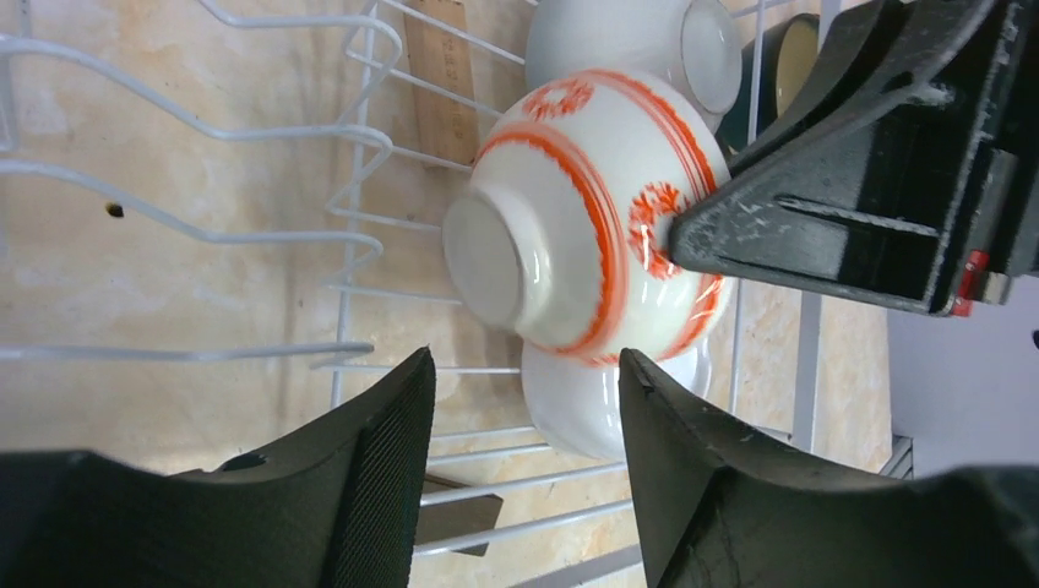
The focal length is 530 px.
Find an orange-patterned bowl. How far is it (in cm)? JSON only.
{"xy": [600, 158], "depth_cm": 15.2}
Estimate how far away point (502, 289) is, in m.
0.17
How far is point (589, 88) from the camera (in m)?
0.17
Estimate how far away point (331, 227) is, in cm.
22.6
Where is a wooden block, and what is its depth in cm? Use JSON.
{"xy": [438, 52], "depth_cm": 24.1}
